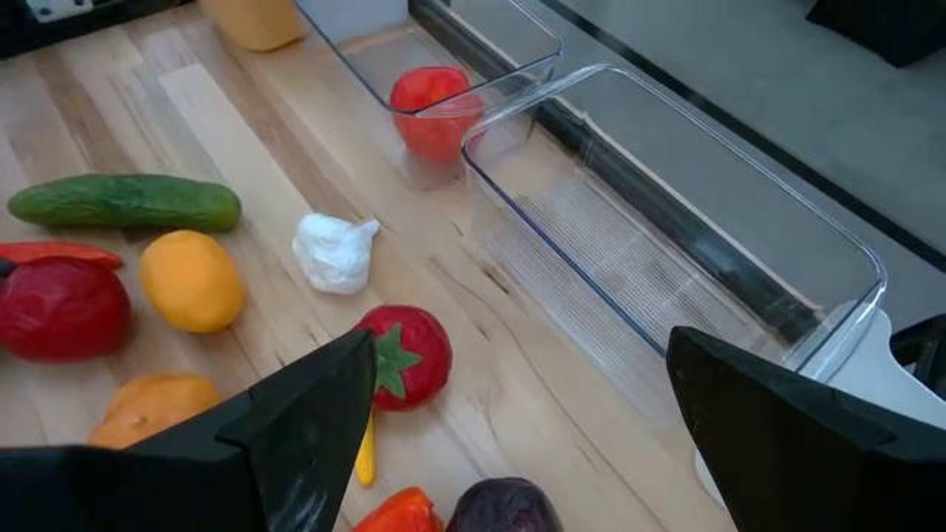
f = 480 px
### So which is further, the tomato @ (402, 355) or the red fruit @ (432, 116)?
The red fruit is farther.

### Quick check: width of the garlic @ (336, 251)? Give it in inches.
Something like 2.3 inches.

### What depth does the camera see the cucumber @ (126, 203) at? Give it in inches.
Around 14.0 inches.

